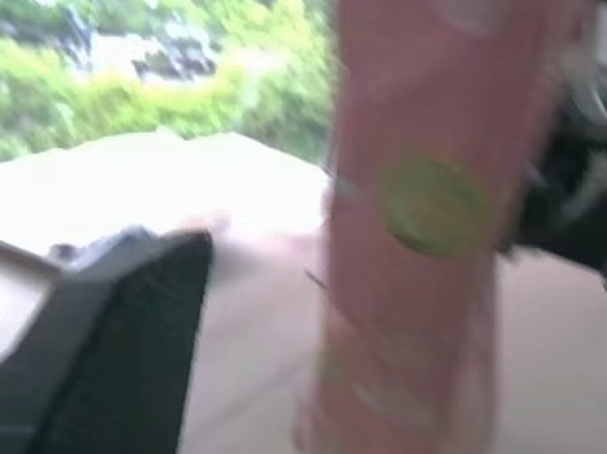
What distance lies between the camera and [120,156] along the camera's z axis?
901mm

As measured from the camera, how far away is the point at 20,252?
0.600 m

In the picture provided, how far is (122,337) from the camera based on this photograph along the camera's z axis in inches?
2.96

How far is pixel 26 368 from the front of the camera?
68mm

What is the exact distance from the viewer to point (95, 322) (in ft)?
0.234
